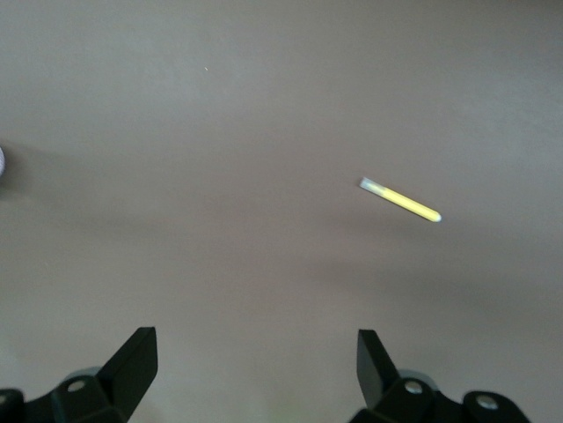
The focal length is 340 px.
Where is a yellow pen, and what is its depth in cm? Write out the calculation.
Location: (400, 202)
Opposite edges: (360, 181), (441, 220)
Size in pixels = sqrt((441 - 360)**2 + (220 - 181)**2) = 90 px
Real size ~ 13.9 cm
Distance from the camera = focal length * real size / size in pixels = 340 * 13.9 / 90 = 52.5 cm
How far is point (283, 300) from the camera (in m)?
0.578
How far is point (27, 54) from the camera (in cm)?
51.0
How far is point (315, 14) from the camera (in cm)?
47.2
